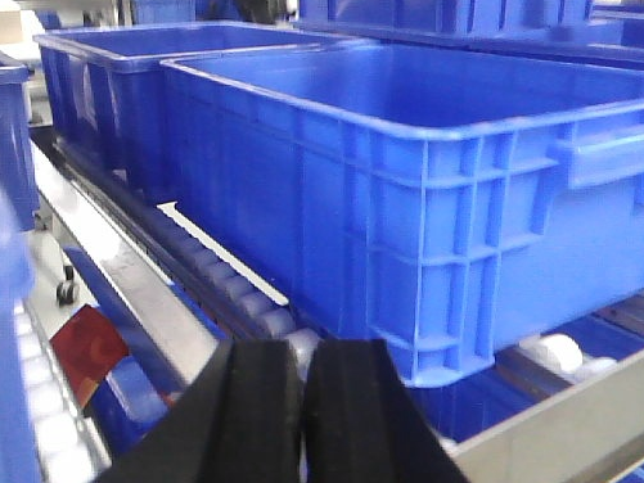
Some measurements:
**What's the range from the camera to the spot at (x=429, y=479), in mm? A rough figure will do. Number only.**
78

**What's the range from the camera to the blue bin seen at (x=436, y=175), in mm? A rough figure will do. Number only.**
345

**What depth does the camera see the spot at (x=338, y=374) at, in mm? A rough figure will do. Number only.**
102

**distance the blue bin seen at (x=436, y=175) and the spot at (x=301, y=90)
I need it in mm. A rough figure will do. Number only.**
431

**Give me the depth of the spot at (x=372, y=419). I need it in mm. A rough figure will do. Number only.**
91

